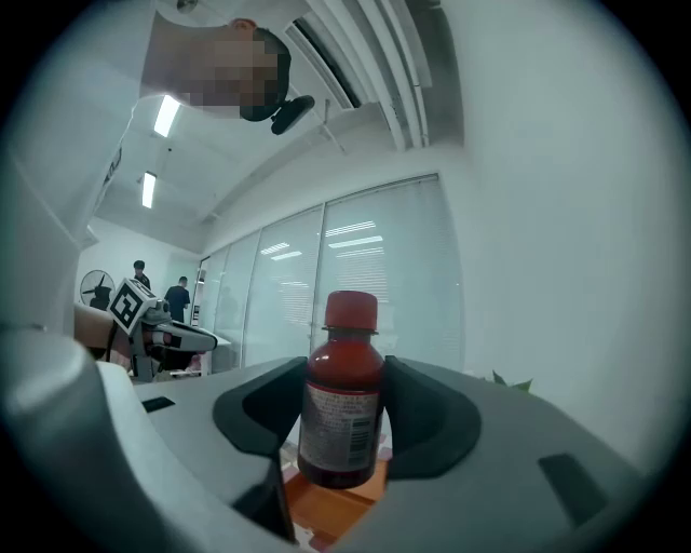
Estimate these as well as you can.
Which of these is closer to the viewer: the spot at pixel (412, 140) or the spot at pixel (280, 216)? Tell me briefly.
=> That would be the spot at pixel (412, 140).
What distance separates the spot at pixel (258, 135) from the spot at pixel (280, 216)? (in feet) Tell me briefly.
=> It comes to 3.9 feet.
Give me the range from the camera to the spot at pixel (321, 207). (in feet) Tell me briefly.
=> About 5.2 feet from the camera.
